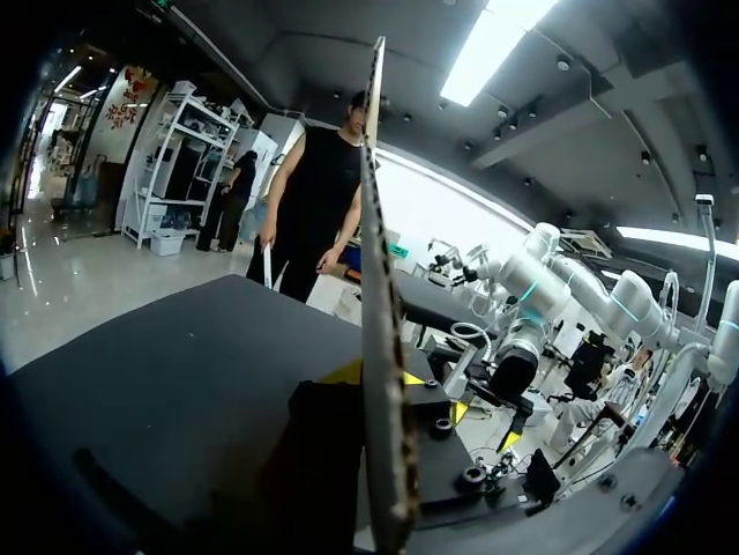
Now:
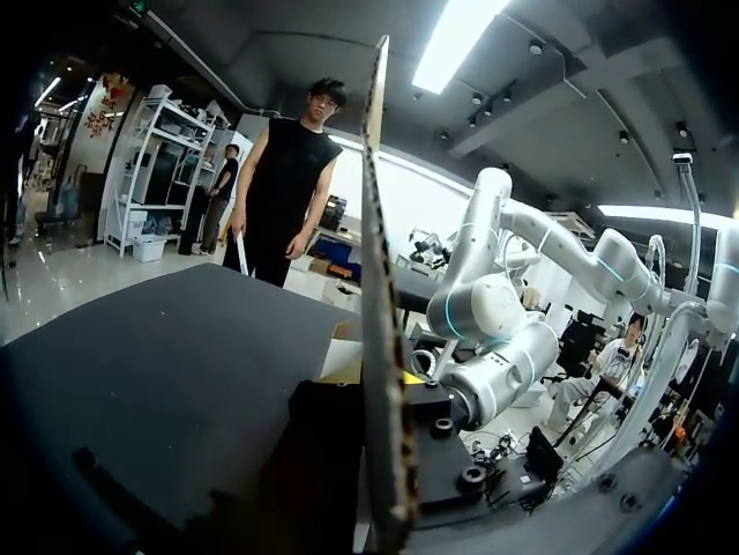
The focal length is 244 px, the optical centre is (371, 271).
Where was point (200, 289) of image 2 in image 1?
[226, 306]
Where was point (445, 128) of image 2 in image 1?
[469, 139]
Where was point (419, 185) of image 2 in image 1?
[441, 195]
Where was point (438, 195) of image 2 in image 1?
[459, 206]
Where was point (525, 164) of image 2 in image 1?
[547, 180]
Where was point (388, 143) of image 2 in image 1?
[412, 151]
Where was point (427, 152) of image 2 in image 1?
[450, 162]
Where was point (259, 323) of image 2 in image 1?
[286, 346]
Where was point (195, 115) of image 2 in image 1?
[219, 112]
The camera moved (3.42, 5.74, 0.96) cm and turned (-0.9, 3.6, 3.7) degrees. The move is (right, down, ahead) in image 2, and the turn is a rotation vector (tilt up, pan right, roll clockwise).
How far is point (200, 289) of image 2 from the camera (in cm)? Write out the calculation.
Match in image 1: (226, 306)
Lens distortion: too large to triangulate
Depth by eye ≈ 48.1 cm
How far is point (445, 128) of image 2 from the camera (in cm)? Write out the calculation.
Match in image 1: (469, 139)
Lens distortion: too large to triangulate
Depth by eye ≈ 385.9 cm
